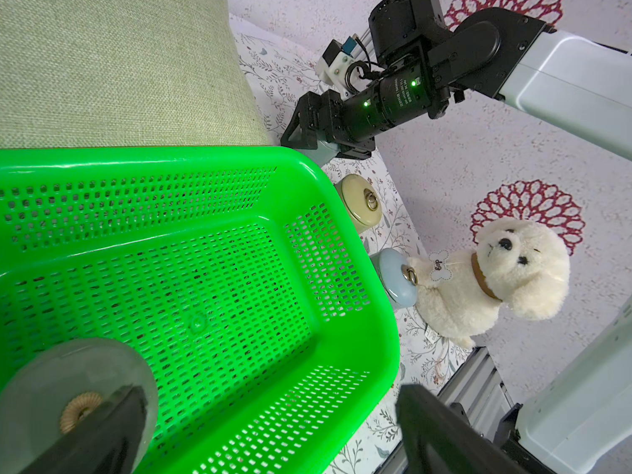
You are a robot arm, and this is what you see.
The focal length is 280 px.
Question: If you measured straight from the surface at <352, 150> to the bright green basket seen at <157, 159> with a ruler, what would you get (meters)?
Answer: 0.267 meters.

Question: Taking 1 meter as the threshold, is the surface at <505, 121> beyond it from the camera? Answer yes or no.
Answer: No.

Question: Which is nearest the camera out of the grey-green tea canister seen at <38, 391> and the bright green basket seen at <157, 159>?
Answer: The grey-green tea canister.

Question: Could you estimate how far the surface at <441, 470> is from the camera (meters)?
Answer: 0.080 meters.

